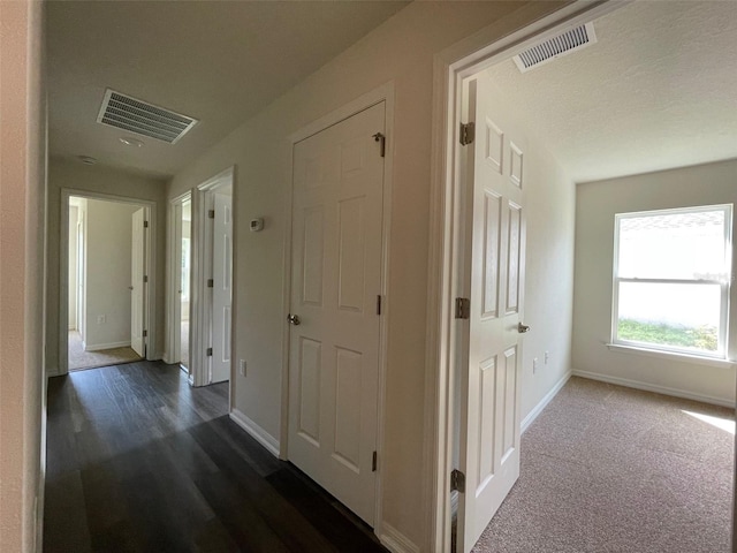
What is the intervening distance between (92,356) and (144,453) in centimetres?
316

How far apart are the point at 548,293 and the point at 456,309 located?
86.0 inches

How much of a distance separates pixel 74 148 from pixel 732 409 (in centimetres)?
681

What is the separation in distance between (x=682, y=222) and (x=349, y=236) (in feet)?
12.5

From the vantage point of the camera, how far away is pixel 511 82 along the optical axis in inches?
72.2

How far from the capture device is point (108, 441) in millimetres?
2209

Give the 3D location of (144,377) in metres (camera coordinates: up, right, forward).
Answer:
(-1.12, -2.49, 3.49)

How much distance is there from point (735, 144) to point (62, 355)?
685 cm

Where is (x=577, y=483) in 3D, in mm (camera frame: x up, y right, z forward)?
(-1244, 1258, 1885)

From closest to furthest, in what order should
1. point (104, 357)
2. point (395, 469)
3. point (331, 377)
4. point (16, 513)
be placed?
point (16, 513) → point (395, 469) → point (331, 377) → point (104, 357)

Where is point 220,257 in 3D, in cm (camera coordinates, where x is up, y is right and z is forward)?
(20, -156, 329)

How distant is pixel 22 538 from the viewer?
1.77ft

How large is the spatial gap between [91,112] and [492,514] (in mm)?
3691

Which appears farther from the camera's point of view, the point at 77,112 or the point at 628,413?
the point at 628,413

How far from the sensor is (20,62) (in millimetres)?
506

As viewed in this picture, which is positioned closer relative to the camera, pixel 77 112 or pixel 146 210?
pixel 77 112

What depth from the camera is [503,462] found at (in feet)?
5.56

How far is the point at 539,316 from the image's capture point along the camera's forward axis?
9.12 feet

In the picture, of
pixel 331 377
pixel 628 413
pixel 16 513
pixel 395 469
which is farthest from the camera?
pixel 628 413

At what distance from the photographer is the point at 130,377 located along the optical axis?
3.48m

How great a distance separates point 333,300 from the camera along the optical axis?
5.65 ft

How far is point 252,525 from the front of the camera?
1521 mm

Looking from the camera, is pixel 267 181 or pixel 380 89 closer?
pixel 380 89
